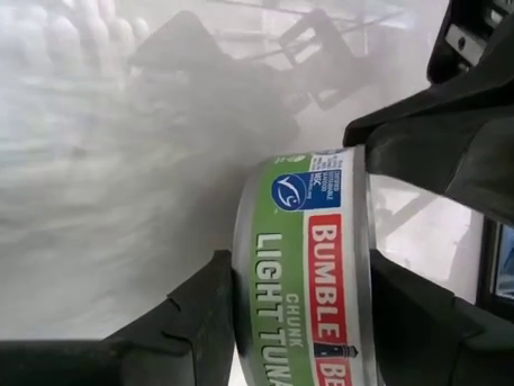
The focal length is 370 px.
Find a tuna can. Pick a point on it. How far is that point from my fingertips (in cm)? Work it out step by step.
Where the fingertips would meet: pixel (296, 269), depth ≈ 11.0 cm
Tuna can: pixel (303, 225), depth ≈ 9.0 cm
Ahead = object depth − fingertip depth = 9.0 − 11.0 = -2.0 cm
Right of the fingertips ≈ 0.0 cm
Down from the fingertips ≈ -1.4 cm
Straight-line distance = √(ahead² + right² + down²) = √((-2.0)² + 0.0² + (-1.4)²) = 2.4 cm
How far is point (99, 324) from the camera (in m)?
0.10
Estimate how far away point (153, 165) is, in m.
0.11
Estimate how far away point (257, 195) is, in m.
0.10
